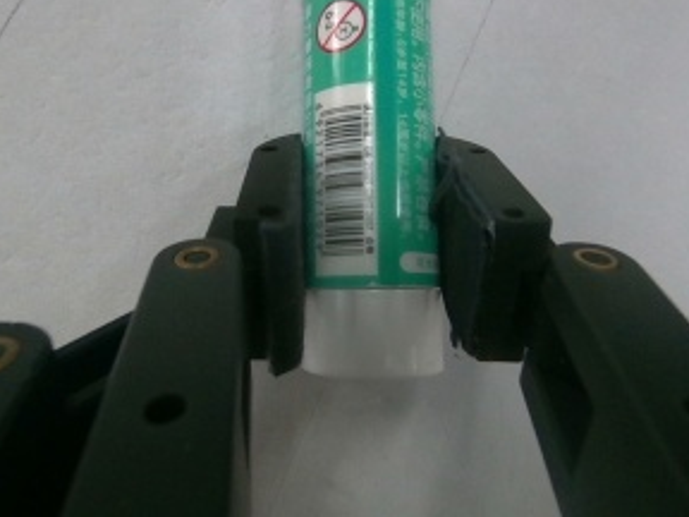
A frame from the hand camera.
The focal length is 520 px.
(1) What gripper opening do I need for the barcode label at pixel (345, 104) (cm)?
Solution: 1.0 centimeters
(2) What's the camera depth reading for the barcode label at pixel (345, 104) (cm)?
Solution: 9.0 centimeters
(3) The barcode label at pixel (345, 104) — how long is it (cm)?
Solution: 3.2 centimeters
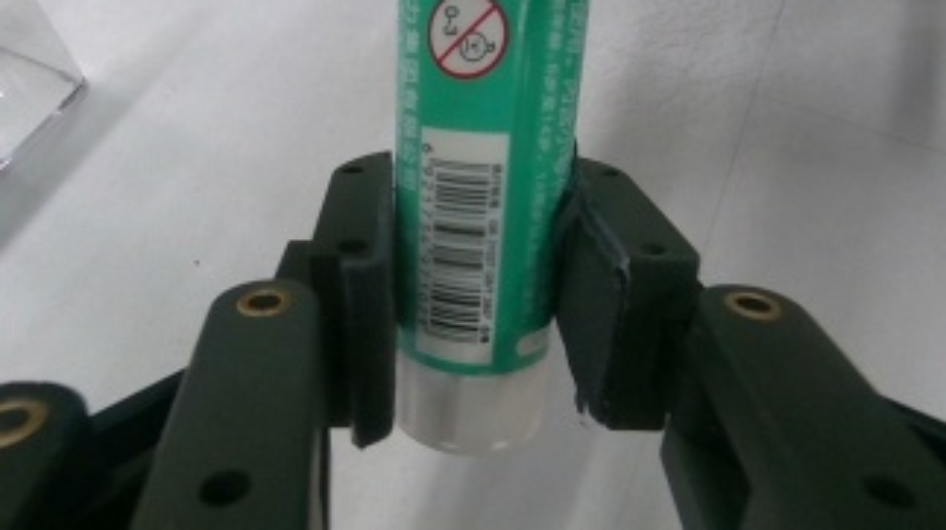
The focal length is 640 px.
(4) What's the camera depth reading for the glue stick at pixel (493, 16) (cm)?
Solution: 8.3 centimeters
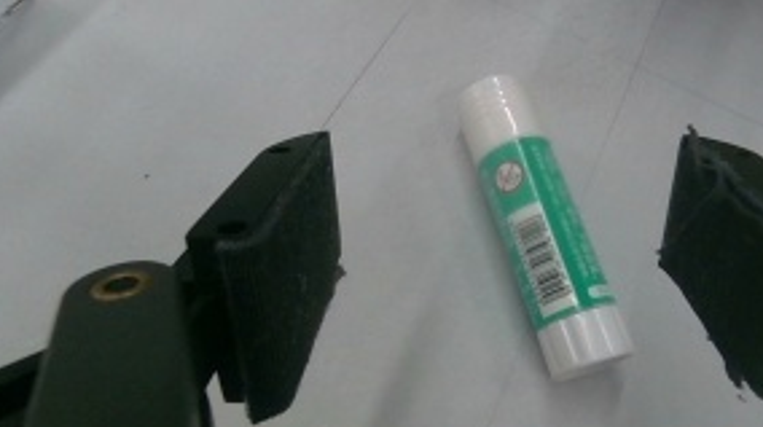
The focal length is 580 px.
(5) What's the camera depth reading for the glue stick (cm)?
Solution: 16.0 centimeters
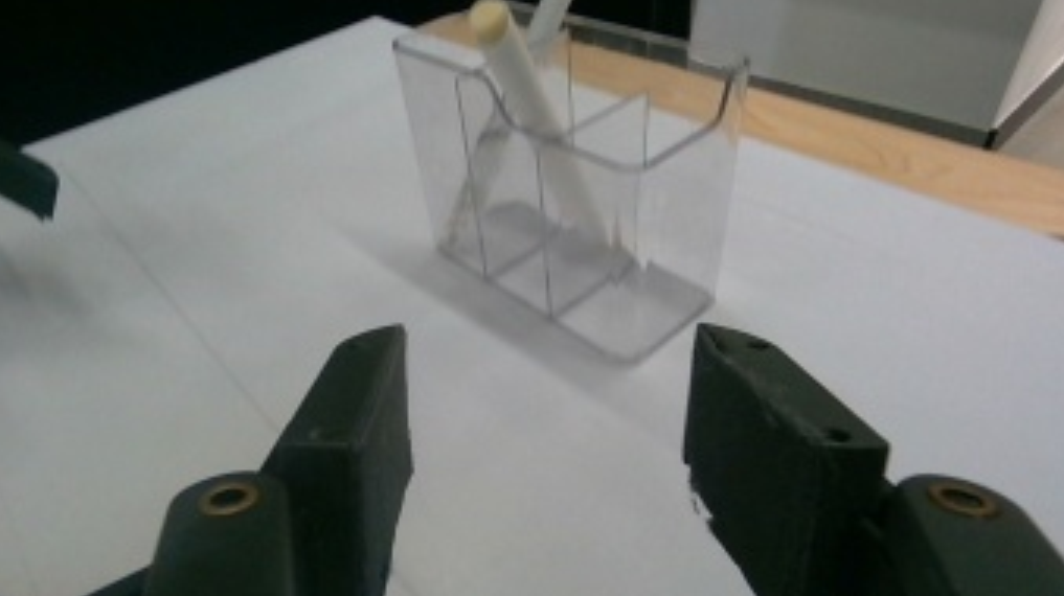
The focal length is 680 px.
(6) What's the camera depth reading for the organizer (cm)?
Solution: 23.2 centimeters
